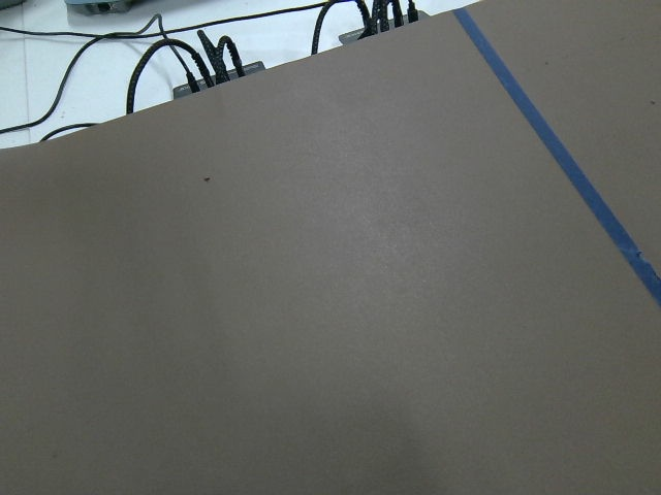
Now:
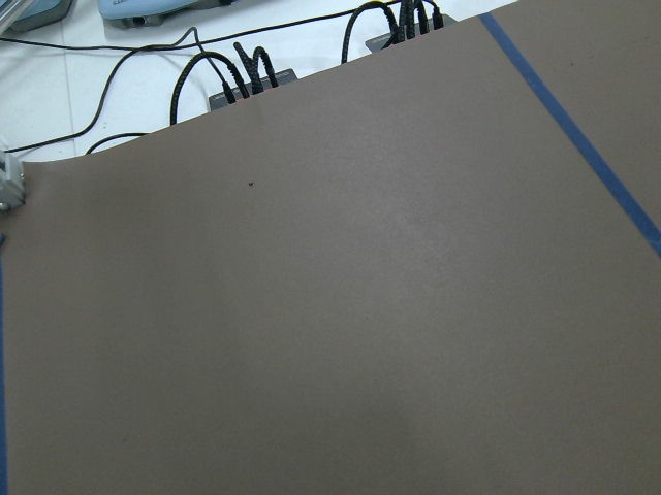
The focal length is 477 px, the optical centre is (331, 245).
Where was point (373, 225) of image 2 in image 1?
[335, 225]
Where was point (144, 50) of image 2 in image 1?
[108, 37]
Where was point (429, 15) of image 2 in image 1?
[404, 11]
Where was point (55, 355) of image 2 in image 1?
out of view
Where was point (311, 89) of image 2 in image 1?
[275, 80]
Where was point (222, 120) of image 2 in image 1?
[180, 110]
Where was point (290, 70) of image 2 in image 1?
[260, 63]
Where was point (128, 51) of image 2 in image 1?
[91, 37]
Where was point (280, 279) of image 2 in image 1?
[234, 282]
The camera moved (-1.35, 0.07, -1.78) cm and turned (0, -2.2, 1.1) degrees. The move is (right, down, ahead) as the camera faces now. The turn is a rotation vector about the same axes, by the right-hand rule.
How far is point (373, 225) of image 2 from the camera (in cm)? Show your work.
Same point in image 1: (335, 225)
Lens distortion: small
Without the rotation = (335, 225) rotated by (0, 2.2, -1.1) degrees = (353, 225)
Disparity in x = 353 - 373 = -20 px
Pixels from centre = 353 - 331 = 22 px
Depth = (focal length × move right - pixels from centre × move ahead) / disparity = (477 × (-1.35) - 22 × (-1.78)) / (-20) = (-643.95 - (-39.16)) / (-20) = -604.79 / (-20) = 30.2 cm
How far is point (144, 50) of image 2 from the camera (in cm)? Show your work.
Same point in image 1: (108, 37)
Lens distortion: small
Without the rotation = (108, 37) rotated by (0, 2.2, -1.1) degrees = (126, 45)
Disparity in x = 126 - 144 = -18 px
Pixels from centre = 126 - 331 = -205 px
Depth = (focal length × move right - pixels from centre × move ahead) / disparity = (477 × (-1.35) - (-205) × (-1.78)) / (-18) = (-643.95 - 364.9) / (-18) = -1008.85 / (-18) = 56.0 cm
